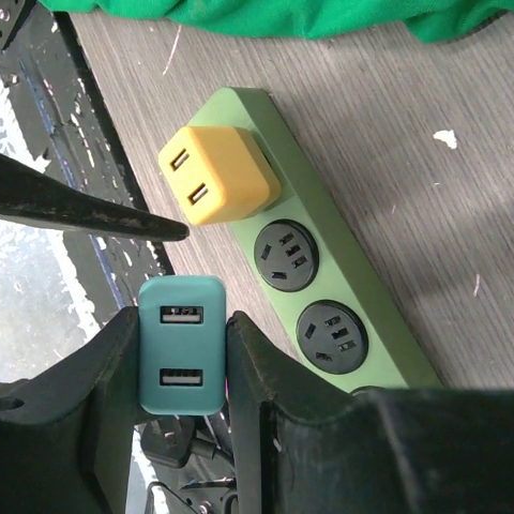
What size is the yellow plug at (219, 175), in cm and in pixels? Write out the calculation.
Actual span ≈ 4.7 cm
Endpoints: (192, 126), (244, 219)
Span in the image = sqrt((244 - 192)^2 + (219 - 126)^2) = 107 px
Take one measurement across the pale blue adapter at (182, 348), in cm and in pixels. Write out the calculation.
Actual span ≈ 4.0 cm
Endpoints: (182, 275), (182, 414)
Span in the image = 414 - 275 = 139 px
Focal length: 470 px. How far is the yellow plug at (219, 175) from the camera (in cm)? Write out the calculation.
Depth = focal length * actual span / span in the image = 470 * 4.7 / 107 = 20.6 cm
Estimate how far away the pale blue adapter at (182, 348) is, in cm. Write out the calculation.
Depth = focal length * actual span / span in the image = 470 * 4.0 / 139 = 13.5 cm
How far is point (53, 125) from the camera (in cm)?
39.7
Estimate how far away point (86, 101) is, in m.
0.36
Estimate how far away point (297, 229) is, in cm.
21.9
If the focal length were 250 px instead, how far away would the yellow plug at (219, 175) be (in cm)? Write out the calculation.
Depth = focal length * actual span / span in the image = 250 * 4.7 / 107 = 11.0 cm
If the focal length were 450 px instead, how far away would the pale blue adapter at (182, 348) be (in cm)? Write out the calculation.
Depth = focal length * actual span / span in the image = 450 * 4.0 / 139 = 12.9 cm
